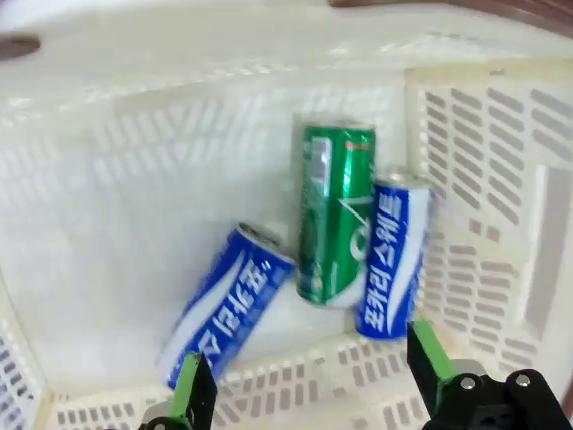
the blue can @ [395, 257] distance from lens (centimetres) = 26.0
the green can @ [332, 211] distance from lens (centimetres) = 23.8
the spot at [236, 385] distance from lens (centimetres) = 27.5
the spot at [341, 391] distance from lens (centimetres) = 25.5
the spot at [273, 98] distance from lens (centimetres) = 24.9
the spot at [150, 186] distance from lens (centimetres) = 24.4
